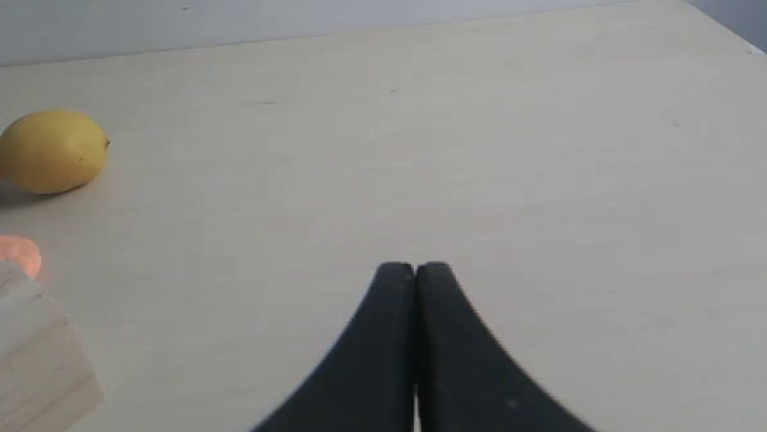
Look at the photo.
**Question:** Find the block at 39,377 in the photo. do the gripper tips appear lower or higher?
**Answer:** higher

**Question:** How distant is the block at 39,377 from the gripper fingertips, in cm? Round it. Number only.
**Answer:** 24

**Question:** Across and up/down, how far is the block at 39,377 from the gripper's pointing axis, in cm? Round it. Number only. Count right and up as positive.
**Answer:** (-16, -12)

